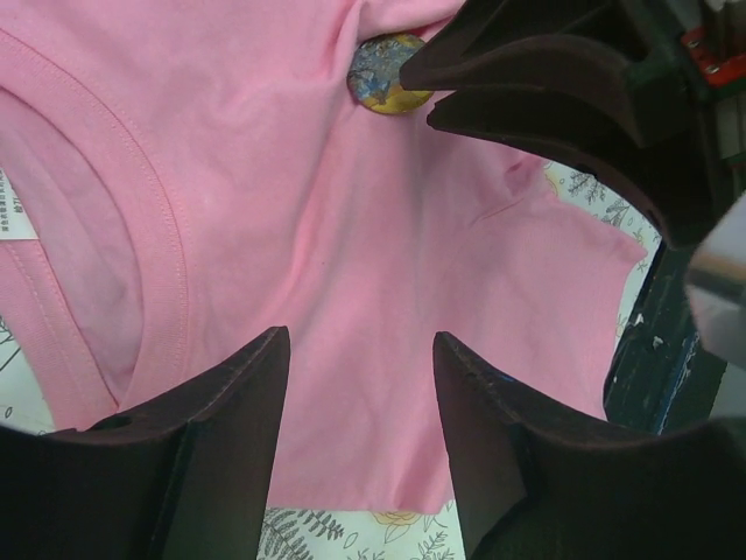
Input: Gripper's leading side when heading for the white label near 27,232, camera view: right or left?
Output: Left.
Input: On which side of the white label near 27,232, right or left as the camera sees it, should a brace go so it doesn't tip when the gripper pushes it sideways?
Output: Left.
